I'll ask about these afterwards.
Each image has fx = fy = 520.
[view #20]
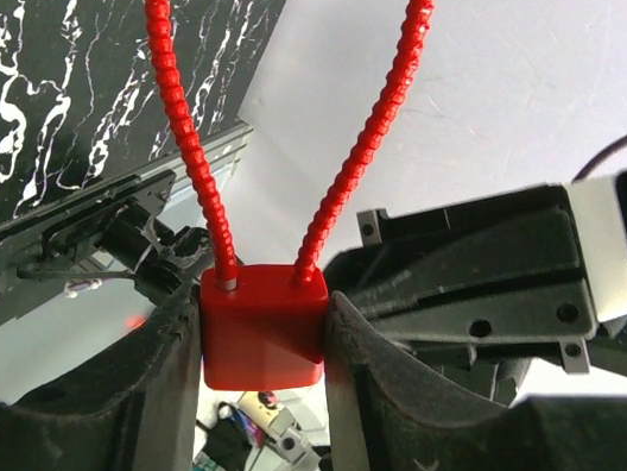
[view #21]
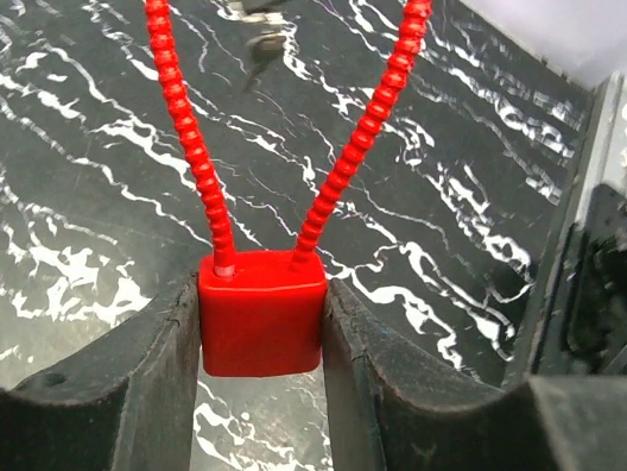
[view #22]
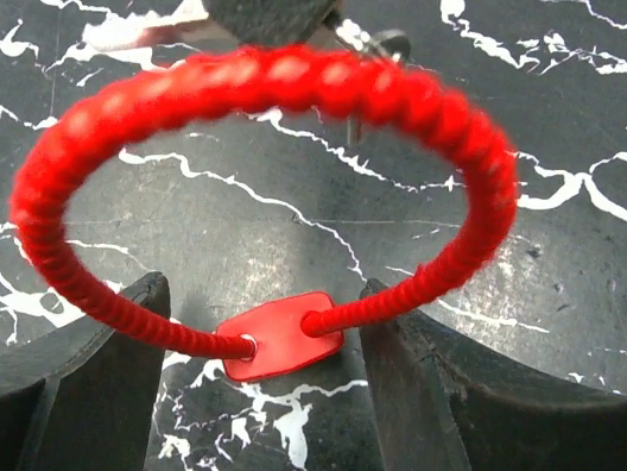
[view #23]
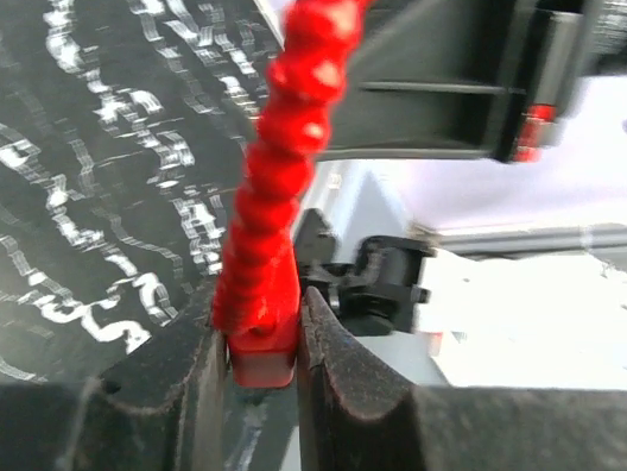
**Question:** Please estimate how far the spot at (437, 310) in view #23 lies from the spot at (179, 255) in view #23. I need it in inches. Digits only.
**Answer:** 8.9

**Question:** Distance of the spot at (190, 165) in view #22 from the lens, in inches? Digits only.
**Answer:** 7.2

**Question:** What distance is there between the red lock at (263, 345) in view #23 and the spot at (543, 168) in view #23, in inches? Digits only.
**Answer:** 26.8

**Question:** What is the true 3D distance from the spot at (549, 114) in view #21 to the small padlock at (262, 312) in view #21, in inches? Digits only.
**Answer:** 20.2

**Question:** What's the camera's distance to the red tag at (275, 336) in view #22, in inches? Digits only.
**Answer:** 5.4

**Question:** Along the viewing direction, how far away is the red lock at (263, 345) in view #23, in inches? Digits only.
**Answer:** 4.4

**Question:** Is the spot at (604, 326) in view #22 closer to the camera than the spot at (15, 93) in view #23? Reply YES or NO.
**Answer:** YES

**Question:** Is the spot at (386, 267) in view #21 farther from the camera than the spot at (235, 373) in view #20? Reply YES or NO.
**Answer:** YES

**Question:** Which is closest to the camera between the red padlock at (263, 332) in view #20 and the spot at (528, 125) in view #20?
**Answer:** red padlock at (263, 332) in view #20

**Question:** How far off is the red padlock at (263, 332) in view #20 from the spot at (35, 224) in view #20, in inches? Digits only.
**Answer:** 14.9

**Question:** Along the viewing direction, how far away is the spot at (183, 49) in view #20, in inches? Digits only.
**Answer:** 18.6

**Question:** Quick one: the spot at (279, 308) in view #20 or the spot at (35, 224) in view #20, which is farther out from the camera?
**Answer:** spot at (35, 224) in view #20

